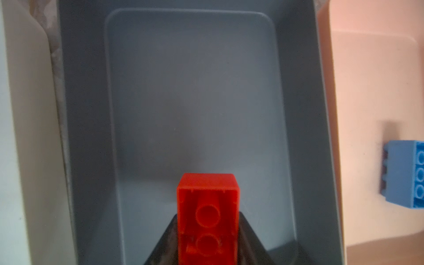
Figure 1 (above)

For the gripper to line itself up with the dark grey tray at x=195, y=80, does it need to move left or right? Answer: Left
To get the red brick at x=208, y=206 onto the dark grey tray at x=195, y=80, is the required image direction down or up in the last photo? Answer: Up
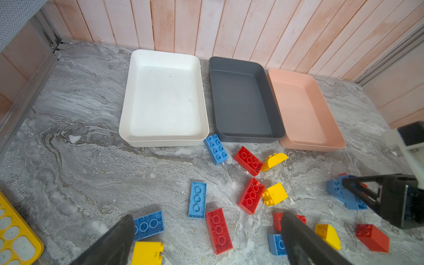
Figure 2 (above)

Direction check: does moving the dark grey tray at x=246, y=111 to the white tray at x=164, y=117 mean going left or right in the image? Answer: Left
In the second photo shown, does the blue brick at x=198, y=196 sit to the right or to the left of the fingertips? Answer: Left
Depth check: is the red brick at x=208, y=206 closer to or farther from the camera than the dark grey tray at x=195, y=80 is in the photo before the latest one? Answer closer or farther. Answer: Closer
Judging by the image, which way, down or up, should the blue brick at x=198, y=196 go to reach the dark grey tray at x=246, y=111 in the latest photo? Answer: Up
